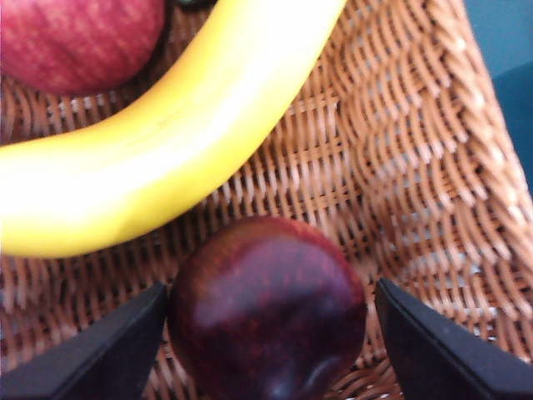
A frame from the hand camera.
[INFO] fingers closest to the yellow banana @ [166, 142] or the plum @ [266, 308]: plum
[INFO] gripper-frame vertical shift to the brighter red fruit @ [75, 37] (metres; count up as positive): 0.077
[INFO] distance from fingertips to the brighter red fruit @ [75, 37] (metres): 0.099
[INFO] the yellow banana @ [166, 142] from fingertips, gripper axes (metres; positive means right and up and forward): (-0.035, 0.046, 0.016)
